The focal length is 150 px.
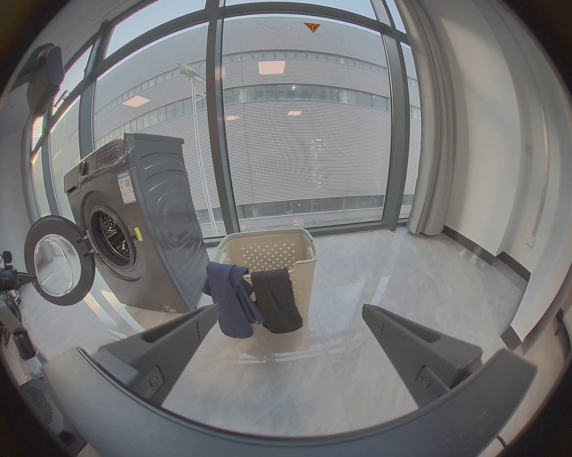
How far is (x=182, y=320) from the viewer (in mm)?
66

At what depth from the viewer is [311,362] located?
1.519 feet

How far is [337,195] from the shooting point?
1332 mm

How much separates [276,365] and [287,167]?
1227 mm

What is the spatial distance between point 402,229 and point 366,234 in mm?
474

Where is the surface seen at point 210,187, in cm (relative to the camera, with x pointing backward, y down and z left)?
(-114.4, -32.6, 60.7)

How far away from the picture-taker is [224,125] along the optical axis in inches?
37.80

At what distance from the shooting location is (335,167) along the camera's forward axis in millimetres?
1220

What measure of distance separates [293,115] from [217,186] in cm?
76.6

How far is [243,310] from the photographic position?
0.50m

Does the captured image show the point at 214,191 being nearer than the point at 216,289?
No

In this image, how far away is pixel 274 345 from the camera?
53.7 centimetres

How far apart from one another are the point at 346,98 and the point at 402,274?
1.37 meters

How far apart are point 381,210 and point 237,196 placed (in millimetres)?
1415

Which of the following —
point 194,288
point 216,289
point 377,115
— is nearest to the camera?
point 216,289

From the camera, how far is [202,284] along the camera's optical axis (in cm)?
80.7

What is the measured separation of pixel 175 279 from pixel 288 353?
0.57 metres

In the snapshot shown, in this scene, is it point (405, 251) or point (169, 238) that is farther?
point (405, 251)

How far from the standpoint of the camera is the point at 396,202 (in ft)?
4.10

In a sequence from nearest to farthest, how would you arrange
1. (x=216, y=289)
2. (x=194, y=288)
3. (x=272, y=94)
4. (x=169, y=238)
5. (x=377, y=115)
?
1. (x=216, y=289)
2. (x=169, y=238)
3. (x=194, y=288)
4. (x=272, y=94)
5. (x=377, y=115)

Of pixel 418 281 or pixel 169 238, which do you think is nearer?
pixel 169 238

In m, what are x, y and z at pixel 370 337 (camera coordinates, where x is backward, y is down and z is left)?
(-0.520, 0.467, -0.354)

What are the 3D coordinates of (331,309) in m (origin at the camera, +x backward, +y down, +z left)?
(-0.683, 0.398, -0.217)
